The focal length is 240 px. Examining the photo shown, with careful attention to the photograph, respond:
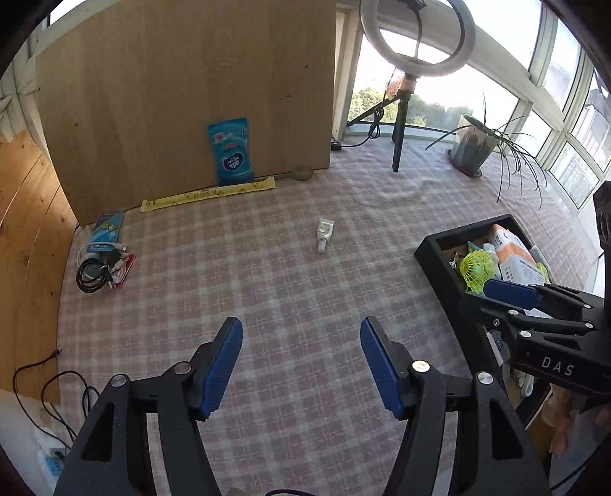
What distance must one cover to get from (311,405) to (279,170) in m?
0.379

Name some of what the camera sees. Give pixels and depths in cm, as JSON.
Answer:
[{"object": "checked tablecloth", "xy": [267, 290], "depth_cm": 29.2}, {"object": "long yellow packet", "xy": [208, 195], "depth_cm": 37.1}, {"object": "small white tube", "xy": [325, 233], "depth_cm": 34.0}, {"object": "blue wipes pack", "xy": [231, 151], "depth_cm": 34.9}, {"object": "spoon", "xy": [302, 172], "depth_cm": 41.0}, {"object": "potted plant", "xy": [472, 147], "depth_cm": 44.7}]

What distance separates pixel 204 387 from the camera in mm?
64

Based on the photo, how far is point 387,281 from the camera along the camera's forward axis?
31.1 cm

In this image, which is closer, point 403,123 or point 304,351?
point 304,351

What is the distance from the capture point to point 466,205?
0.432m

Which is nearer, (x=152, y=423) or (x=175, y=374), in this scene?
(x=175, y=374)

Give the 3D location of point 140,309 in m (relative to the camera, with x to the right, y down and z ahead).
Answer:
(-0.219, 0.069, 0.258)

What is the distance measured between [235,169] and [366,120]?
39.7cm

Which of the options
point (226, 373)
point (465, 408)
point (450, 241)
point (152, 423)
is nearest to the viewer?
point (465, 408)

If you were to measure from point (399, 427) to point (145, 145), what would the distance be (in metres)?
0.537

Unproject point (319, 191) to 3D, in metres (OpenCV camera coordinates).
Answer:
(0.029, -0.117, 0.401)

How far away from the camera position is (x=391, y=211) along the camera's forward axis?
1.277ft

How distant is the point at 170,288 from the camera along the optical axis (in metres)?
0.280

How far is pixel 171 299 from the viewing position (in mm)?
271

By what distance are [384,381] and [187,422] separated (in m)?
0.067

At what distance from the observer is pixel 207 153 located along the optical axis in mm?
343

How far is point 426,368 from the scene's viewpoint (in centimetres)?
6.8
